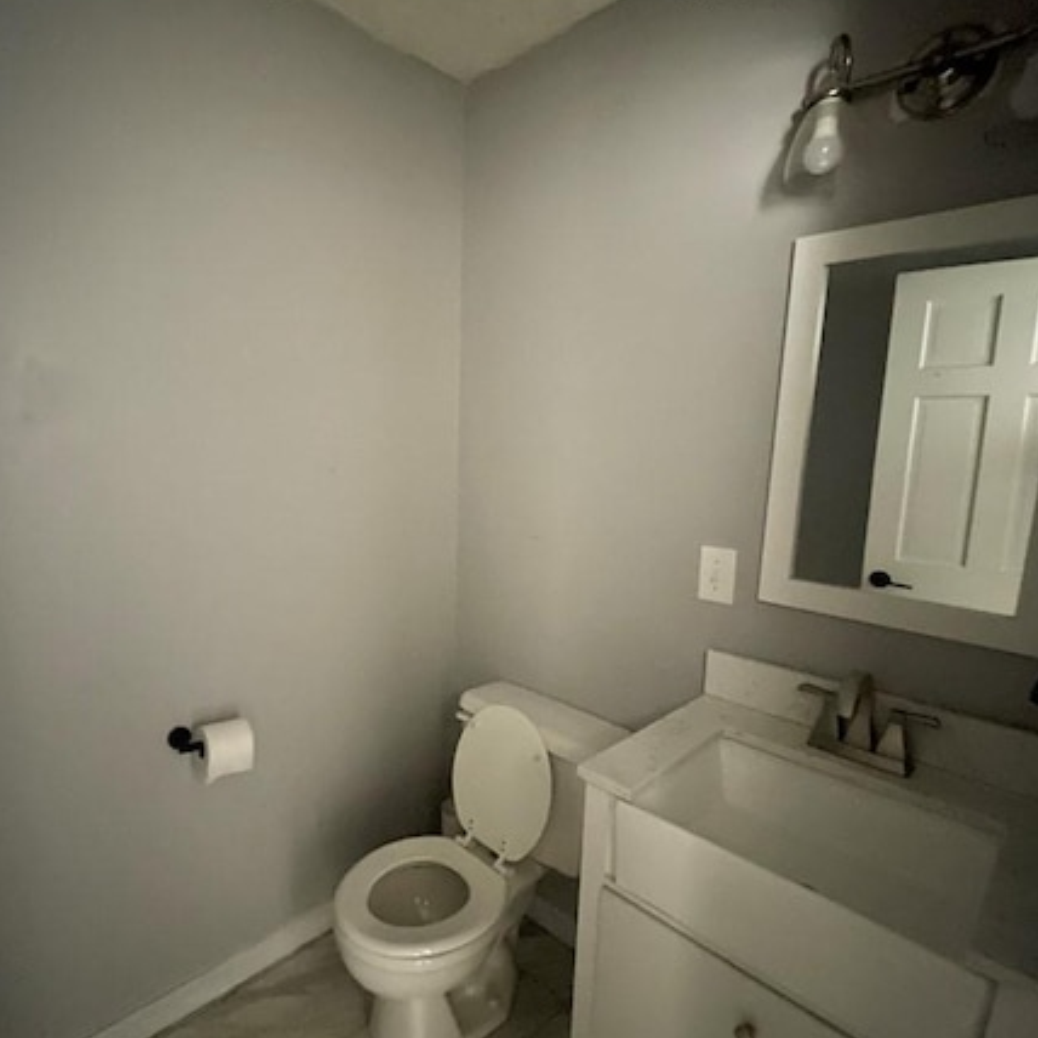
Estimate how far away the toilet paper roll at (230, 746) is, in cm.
140.3
